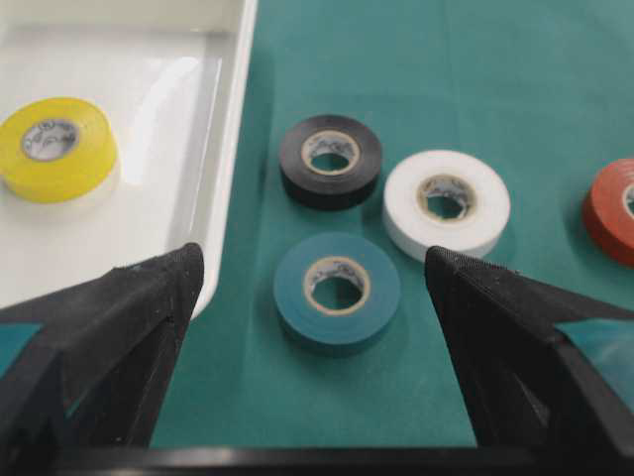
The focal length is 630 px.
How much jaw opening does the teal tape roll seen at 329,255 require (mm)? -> 70
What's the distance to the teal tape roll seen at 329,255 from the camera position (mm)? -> 363
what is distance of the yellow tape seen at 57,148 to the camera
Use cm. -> 41.0
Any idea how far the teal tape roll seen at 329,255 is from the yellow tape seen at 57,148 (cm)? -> 19.4
